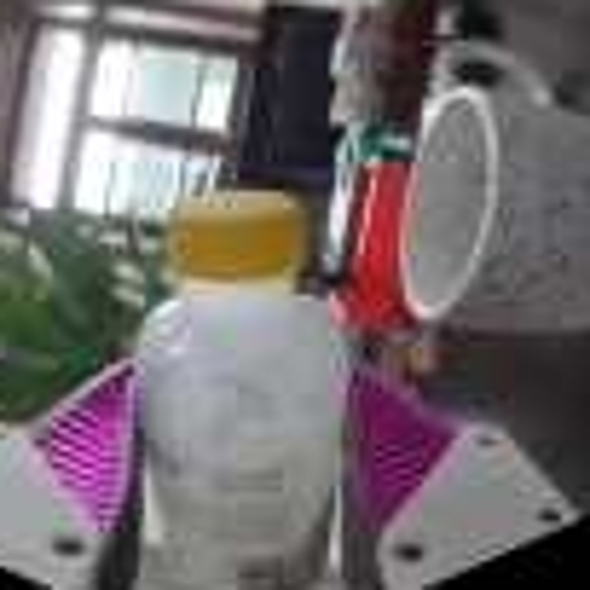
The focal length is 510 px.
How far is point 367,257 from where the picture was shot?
16.70 inches

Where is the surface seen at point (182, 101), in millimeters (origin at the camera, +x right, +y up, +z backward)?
(-821, 1398, -3438)

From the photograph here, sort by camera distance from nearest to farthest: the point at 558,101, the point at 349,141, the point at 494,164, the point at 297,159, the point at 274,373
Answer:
1. the point at 274,373
2. the point at 494,164
3. the point at 558,101
4. the point at 349,141
5. the point at 297,159

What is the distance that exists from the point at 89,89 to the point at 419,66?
3581 millimetres

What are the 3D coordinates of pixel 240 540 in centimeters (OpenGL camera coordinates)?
(-1.2, -6.7, -12.2)

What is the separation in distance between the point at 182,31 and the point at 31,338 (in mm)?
3282

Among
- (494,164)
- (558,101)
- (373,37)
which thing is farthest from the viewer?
(373,37)

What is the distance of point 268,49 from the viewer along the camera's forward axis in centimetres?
102.2

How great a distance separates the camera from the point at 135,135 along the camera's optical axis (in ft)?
11.41

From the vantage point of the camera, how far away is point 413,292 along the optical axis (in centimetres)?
20.7

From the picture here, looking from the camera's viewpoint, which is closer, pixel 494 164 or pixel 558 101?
pixel 494 164

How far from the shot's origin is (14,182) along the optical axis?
348.3 centimetres

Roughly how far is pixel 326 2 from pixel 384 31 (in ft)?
9.99

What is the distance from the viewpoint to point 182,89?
3.41 meters

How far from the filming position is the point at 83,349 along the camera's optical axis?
1.645 ft

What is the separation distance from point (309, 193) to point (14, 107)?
10.821ft

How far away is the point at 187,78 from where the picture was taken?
3.39 metres

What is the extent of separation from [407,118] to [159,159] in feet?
11.14

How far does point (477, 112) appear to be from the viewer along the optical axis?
18.9 cm

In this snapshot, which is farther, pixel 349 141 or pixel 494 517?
pixel 349 141

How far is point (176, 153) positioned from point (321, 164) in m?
2.81

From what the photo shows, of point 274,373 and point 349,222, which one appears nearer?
point 274,373

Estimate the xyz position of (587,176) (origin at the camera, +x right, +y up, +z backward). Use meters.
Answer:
(0.102, 0.033, -0.150)
